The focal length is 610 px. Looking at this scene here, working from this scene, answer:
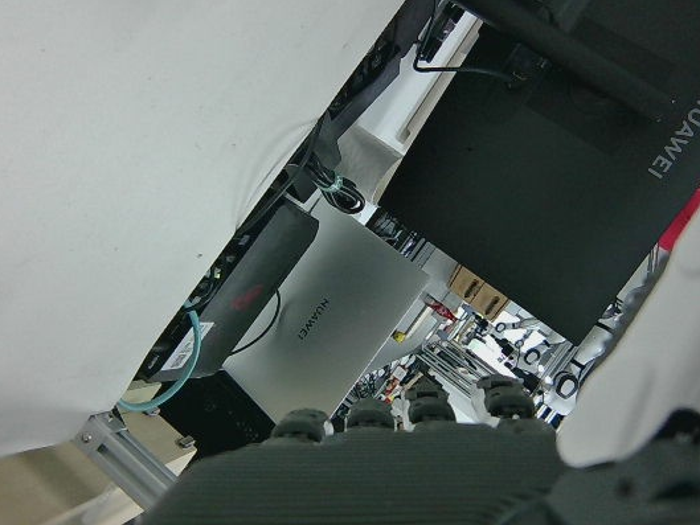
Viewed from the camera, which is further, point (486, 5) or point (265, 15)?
point (486, 5)

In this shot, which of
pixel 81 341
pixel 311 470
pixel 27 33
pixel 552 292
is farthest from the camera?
pixel 552 292

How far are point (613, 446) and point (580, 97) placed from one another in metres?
0.705

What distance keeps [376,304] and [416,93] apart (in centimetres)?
36.9

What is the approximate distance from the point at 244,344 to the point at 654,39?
69.2cm

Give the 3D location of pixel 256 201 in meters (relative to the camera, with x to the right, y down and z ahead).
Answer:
(-0.088, -0.057, 0.581)

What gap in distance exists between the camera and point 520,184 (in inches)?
29.06

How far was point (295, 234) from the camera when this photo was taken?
0.790m

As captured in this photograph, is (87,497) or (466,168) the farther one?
(466,168)

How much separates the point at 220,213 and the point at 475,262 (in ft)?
1.174

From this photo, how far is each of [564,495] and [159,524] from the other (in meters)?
0.052

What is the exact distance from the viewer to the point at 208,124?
1.451 ft

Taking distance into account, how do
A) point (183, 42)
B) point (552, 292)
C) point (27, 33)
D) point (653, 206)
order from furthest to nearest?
point (552, 292)
point (653, 206)
point (183, 42)
point (27, 33)

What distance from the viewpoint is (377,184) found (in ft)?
2.707

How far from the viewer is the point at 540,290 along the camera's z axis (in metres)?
0.738

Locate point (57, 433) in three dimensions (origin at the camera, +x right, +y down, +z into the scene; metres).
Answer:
(-0.254, 0.149, 0.546)

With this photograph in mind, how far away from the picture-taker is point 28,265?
38.4 cm

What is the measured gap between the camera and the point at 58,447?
649 millimetres

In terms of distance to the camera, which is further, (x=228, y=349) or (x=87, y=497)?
(x=228, y=349)

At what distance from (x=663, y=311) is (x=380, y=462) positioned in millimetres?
44

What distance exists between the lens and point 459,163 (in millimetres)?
769

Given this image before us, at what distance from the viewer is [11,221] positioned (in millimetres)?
349

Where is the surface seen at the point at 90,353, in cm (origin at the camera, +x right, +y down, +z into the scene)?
(-21.1, 7.4, 51.0)
